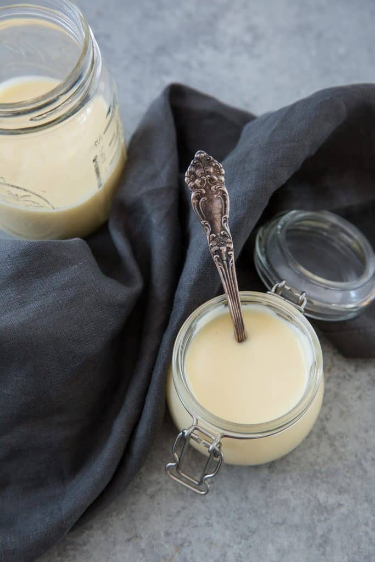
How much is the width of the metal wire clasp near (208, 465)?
26 millimetres wide.

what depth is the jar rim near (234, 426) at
Around 486 millimetres.

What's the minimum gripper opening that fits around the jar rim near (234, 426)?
It measures about 78 millimetres.

